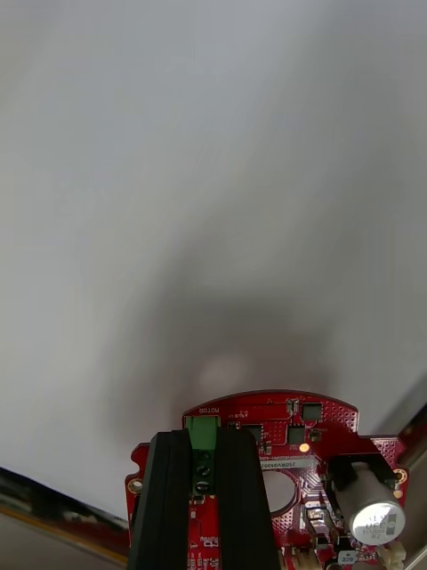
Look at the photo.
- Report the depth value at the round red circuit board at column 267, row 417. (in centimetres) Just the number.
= 12
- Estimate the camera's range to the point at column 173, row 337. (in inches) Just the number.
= 5
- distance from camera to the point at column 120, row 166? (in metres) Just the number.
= 0.11
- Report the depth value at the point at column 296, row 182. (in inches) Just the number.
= 5
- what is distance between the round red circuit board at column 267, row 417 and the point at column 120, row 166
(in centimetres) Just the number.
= 9
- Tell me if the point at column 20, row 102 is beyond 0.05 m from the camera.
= Yes
